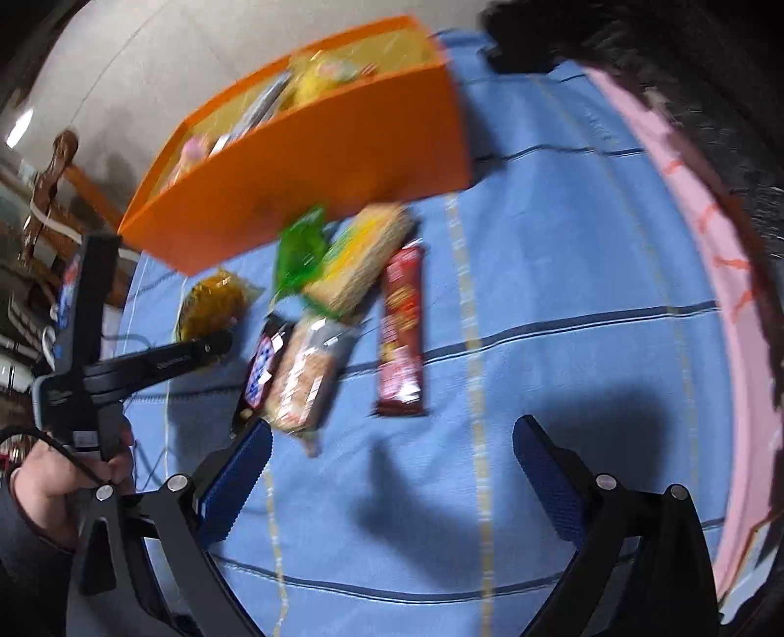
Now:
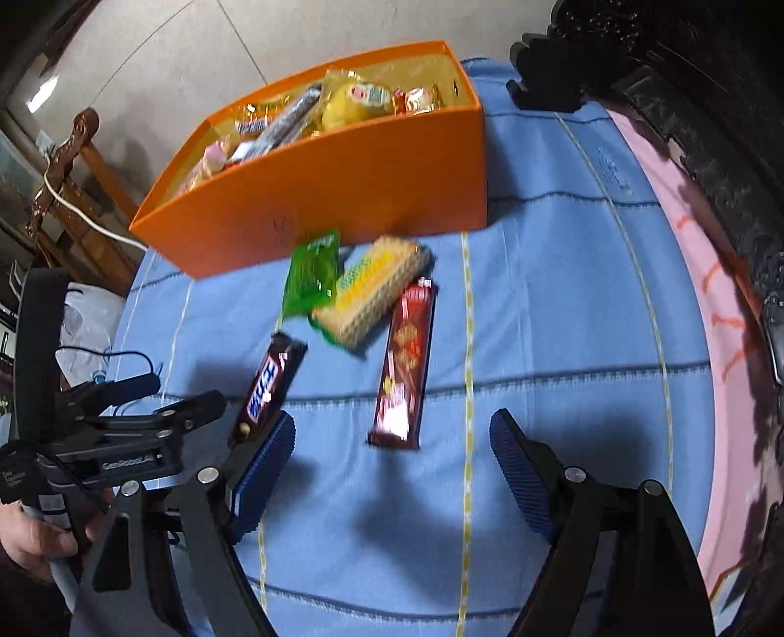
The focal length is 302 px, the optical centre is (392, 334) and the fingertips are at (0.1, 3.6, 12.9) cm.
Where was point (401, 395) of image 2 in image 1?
[402, 359]
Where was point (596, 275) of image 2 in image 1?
[590, 222]
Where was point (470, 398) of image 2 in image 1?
[473, 355]
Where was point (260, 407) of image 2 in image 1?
[259, 389]
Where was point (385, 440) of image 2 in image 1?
[389, 408]
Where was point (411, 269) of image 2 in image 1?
[398, 232]
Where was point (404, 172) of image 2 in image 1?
[380, 137]
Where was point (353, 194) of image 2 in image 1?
[331, 166]
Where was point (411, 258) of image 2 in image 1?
[396, 221]
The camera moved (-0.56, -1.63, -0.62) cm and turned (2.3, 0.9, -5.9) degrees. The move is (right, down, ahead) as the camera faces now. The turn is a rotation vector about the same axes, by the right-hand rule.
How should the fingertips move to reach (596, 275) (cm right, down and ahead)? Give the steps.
Same point in image 1: (590, 222)
Lens distortion: too large to triangulate
Estimated depth ≈ 19.5 cm
Right of the camera ≈ 16.1 cm
Down from the camera ≈ -4.6 cm
From the fingertips = (right, down, depth) - fingertips = (16.1, -4.6, 19.5) - (0.1, 3.6, 12.9) = (16.0, -8.2, 6.6) cm
If I closed now, would that point be between the fingertips? no
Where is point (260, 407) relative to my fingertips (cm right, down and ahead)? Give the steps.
Same point in image 1: (259, 389)
Lens distortion: too large to triangulate
Estimated depth ≈ 20.6 cm
Right of the camera ≈ -9.9 cm
Down from the camera ≈ 5.5 cm
From the fingertips = (right, down, depth) - fingertips = (-9.9, 5.5, 20.6) - (0.1, 3.6, 12.9) = (-10.0, 1.9, 7.7) cm
If I closed now, would that point be between the fingertips? no
